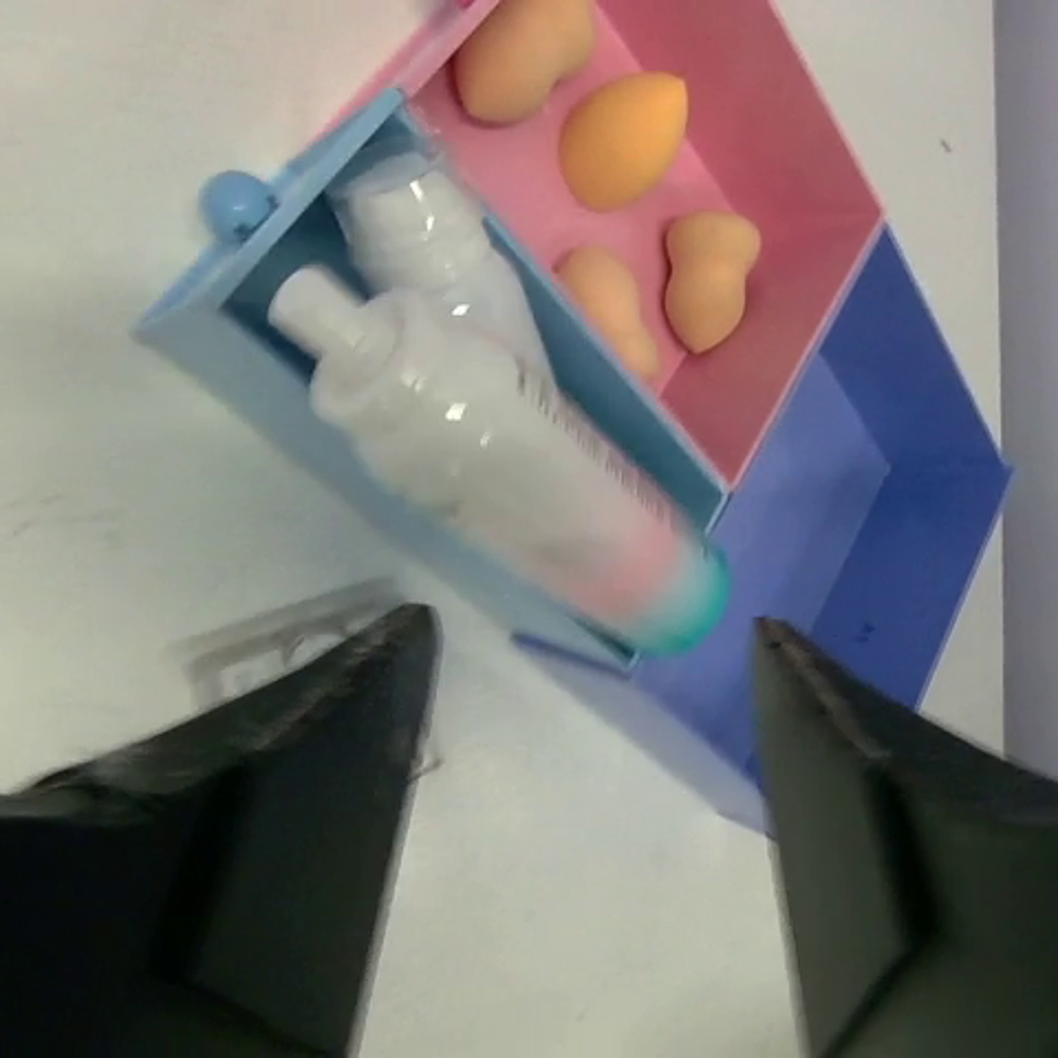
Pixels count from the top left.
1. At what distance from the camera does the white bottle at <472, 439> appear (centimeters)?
around 19.1 cm
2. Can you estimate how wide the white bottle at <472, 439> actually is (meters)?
around 0.041 m
